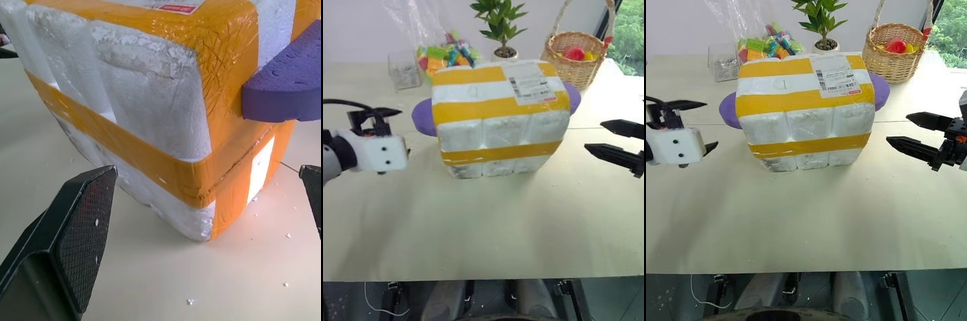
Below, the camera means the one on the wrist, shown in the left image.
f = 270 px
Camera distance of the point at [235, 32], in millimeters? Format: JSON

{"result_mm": 103}

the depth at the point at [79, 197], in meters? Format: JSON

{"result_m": 0.07}

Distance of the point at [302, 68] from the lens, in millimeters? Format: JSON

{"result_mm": 130}

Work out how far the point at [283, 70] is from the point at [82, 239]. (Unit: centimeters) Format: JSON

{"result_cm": 12}

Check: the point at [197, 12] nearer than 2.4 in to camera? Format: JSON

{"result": false}

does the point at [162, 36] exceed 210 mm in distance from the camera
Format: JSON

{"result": false}

